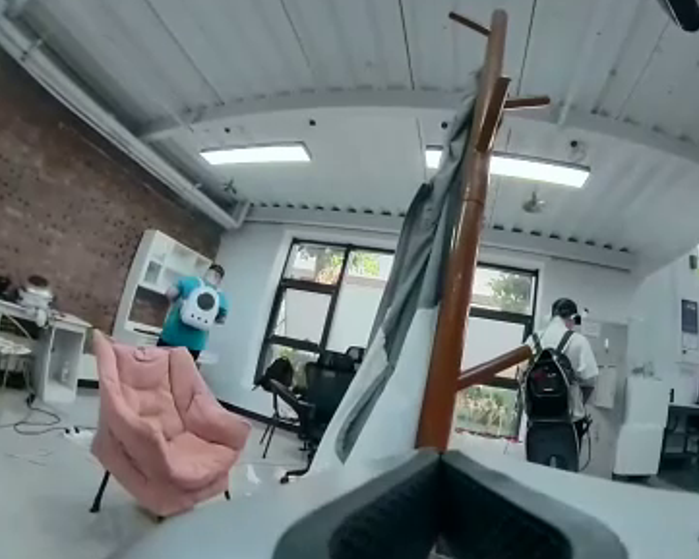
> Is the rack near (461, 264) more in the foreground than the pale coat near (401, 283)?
Yes.
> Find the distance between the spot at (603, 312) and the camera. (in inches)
103.1 in.
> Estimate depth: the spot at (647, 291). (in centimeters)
245.5 cm.
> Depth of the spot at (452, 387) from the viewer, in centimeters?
25.7 cm.
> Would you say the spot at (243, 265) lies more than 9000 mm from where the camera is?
No.
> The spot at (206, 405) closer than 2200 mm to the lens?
Yes.
